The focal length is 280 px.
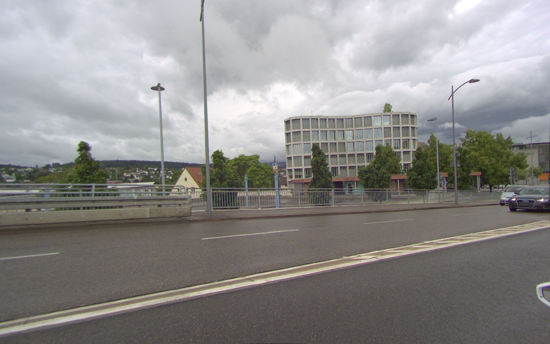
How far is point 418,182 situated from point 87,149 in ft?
74.1

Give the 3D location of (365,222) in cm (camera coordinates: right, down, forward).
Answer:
(316, 165, 1008)

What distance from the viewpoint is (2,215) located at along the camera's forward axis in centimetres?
777

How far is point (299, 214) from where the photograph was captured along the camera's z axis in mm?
12370

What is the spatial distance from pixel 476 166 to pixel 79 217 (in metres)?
57.3

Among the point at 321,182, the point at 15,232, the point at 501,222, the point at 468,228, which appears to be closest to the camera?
the point at 15,232

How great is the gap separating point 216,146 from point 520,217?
45.1 feet

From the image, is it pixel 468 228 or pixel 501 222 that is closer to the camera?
pixel 468 228

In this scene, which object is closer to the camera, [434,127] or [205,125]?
[205,125]

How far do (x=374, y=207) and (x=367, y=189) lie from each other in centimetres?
575

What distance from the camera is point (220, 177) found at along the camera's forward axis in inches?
599

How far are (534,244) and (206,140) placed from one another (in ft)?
33.6

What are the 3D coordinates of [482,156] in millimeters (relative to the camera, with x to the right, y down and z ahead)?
(34180, -2896, 46976)

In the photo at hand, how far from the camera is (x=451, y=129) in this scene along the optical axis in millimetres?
21035

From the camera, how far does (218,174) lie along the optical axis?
14.3 meters

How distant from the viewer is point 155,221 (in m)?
9.66

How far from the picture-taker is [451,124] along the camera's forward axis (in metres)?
21.2

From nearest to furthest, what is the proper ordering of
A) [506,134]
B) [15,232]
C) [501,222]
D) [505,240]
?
1. [505,240]
2. [15,232]
3. [501,222]
4. [506,134]

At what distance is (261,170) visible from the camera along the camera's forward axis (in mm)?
57870

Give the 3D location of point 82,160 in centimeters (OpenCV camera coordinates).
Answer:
(-782, -54, 1132)

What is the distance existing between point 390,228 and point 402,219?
2.63 meters

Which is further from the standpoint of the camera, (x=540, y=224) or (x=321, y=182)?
(x=321, y=182)

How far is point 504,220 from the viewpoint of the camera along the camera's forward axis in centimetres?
1073
